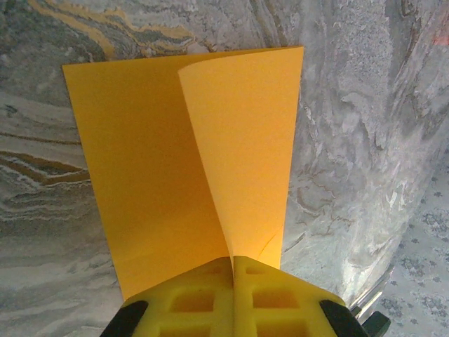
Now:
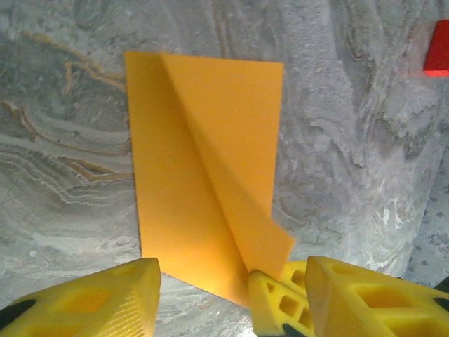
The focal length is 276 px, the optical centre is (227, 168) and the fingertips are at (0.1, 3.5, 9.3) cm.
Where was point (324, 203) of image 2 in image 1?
[341, 190]
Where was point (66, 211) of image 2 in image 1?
[5, 232]
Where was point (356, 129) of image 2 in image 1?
[385, 106]
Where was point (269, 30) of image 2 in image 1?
out of view
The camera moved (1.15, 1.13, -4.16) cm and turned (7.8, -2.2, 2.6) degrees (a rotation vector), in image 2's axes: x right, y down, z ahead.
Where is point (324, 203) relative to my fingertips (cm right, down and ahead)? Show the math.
Match in image 1: (341, 190)
Lens distortion: small
Corrected for the turn = (341, 190) rotated by (-7.8, 2.2, -2.6) degrees = (358, 223)
Shift in x = 358 - 324 = 34 px
Pixels from centre = 358 - 227 = 131 px
Depth = (focal length * move right - pixels from centre * move ahead) / shift = (276 * 1.15 - 131 * (-4.16)) / 34 = (317.4 - (-544.96)) / 34 = 862.36 / 34 = 25.4 cm
Right of the camera = (x - centre x) * depth / focal length = (324 - 227) * 25.4 / 276 = 8.9 cm
Down from the camera = (y - centre y) * depth / focal length = (203 - 168) * 25.4 / 276 = 3.2 cm
Offset = (right, down, depth) - fingertips = (8.9, 3.2, 25.4) - (0.1, 3.5, 9.3) = (8.8, -0.3, 16.1) cm
Between the fingers? no
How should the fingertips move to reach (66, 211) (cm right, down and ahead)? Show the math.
Match in image 1: (5, 232)
Lens distortion: small
Corrected for the turn = (5, 232) rotated by (-7.8, 2.2, -2.6) degrees = (17, 281)
Shift in y = 281 - 211 = 70 px
Pixels from centre = 281 - 168 = 113 px
Depth = (focal length * move down - pixels from centre * move ahead) / shift = (276 * 1.13 - 113 * (-4.16)) / 70 = (311.88 - (-470.08)) / 70 = 781.96 / 70 = 11.2 cm
Right of the camera = (x - centre x) * depth / focal length = (66 - 227) * 11.2 / 276 = -6.5 cm
Down from the camera = (y - centre y) * depth / focal length = (211 - 168) * 11.2 / 276 = 1.7 cm
Offset = (right, down, depth) - fingertips = (-6.5, 1.7, 11.2) - (0.1, 3.5, 9.3) = (-6.6, -1.8, 1.9) cm
Between the fingers? no
